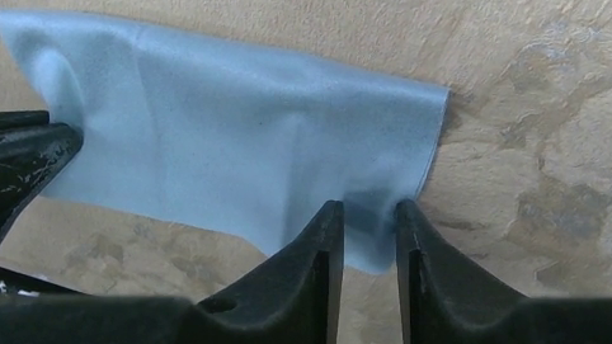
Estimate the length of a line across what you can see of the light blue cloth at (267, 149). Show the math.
True span ≈ 12.6 cm
Opposite edges: (41, 95), (421, 186)
Apparent span = √((421 − 41)² + (186 − 95)²) = 391 px
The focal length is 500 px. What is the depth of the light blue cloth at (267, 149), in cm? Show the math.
Distance from the camera = focal length × true span ÷ apparent span = 500 × 12.6 ÷ 391 = 16.1 cm
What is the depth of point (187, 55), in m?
0.143
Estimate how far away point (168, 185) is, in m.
0.167
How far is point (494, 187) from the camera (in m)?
0.143
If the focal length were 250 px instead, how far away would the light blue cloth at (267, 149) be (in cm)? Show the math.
Distance from the camera = focal length × true span ÷ apparent span = 250 × 12.6 ÷ 391 = 8.1 cm
